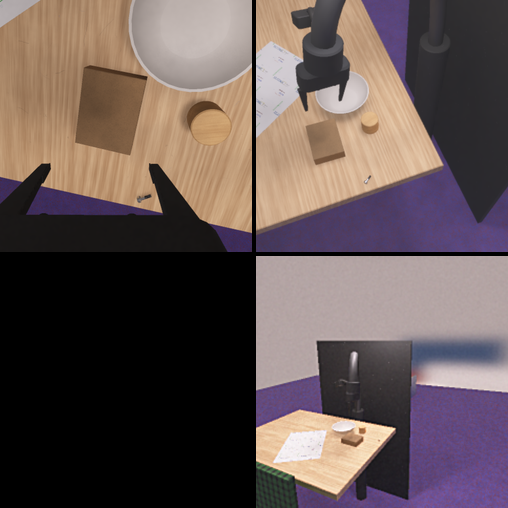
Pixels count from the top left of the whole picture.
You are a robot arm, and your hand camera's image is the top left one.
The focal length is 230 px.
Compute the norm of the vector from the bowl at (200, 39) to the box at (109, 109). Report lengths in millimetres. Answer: That's roughly 131 mm.
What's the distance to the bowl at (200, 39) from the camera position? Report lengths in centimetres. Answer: Roughly 26.8 cm.
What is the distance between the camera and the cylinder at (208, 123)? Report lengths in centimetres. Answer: The depth is 26.4 cm.
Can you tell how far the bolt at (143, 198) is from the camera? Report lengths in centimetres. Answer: 34.8 cm from the camera.
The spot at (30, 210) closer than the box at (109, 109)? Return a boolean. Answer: False
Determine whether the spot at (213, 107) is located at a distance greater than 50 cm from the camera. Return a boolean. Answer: False
